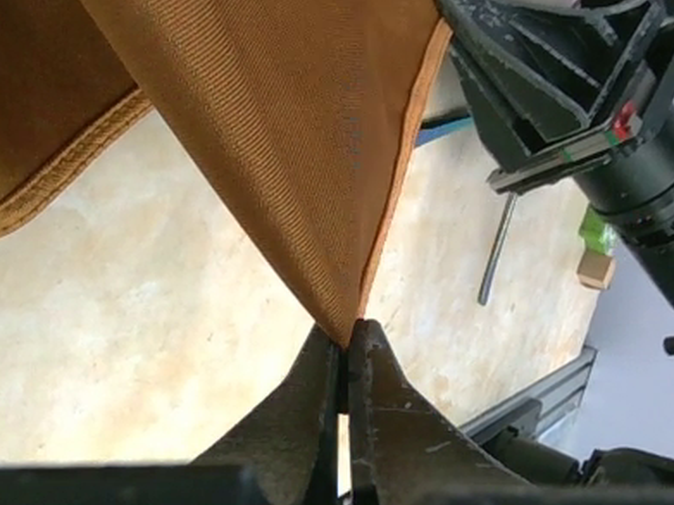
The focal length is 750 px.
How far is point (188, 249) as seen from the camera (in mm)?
236

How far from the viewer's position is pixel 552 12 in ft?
1.04

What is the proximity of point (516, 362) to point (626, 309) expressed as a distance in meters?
0.29

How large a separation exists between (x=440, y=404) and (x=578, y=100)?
0.24 m

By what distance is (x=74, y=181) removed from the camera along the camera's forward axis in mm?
192

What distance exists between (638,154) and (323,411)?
0.27 m

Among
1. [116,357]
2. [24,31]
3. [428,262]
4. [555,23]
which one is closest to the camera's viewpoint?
[24,31]

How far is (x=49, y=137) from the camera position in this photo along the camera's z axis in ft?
0.55

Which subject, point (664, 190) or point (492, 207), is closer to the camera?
point (664, 190)

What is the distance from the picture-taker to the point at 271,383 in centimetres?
30.2

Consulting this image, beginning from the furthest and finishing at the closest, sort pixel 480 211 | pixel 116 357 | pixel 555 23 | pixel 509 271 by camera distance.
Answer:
1. pixel 509 271
2. pixel 480 211
3. pixel 555 23
4. pixel 116 357

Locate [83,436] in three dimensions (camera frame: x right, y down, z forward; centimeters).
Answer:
(-7.6, 5.5, 22.4)

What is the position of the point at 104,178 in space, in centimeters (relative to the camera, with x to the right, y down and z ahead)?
(-6.2, -2.0, 20.0)

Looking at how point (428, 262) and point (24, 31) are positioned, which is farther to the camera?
point (428, 262)

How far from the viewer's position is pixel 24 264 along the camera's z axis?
0.615 feet

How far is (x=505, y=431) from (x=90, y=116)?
19.00 inches

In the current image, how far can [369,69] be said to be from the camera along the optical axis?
0.853 ft

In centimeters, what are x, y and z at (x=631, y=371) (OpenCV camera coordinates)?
(33.3, 13.4, 83.6)

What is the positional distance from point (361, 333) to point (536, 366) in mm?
560

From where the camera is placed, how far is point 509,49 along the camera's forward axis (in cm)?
30.4

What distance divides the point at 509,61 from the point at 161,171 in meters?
0.15

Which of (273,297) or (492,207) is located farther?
(492,207)

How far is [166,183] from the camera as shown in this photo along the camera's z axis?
0.22 m
